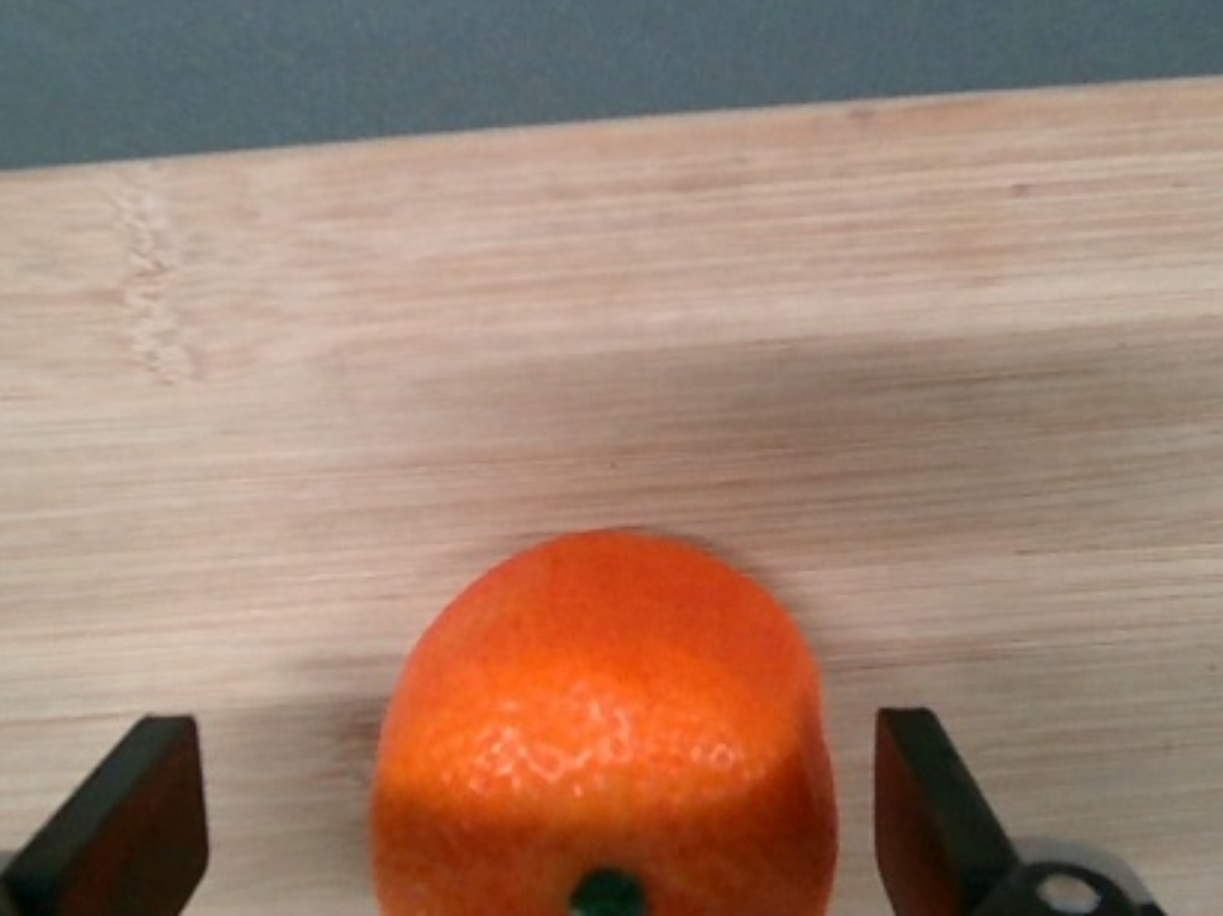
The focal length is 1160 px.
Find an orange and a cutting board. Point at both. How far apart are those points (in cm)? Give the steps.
Orange: at (602, 816), depth ~ 13.6 cm
Cutting board: at (1120, 414), depth ~ 18.0 cm
Difference in the image plane ~ 9.2 cm
Depth difference = 18.0 - 13.6 = 4.4 cm
Straight-line distance = sqrt(difference in the image plane**2 + depth difference**2) = sqrt(9.2**2 + 4.4**2) = 10.2 cm
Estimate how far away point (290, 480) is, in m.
0.184
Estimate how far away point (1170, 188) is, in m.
0.173
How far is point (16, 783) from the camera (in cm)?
19.7
